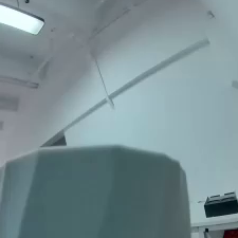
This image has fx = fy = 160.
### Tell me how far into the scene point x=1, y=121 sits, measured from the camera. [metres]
4.271

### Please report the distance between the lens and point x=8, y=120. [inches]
160.9

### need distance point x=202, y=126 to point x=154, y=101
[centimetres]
53.2

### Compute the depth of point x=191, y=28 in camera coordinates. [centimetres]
151.9

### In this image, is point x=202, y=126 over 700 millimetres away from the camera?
Yes

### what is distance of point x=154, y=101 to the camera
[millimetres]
1700

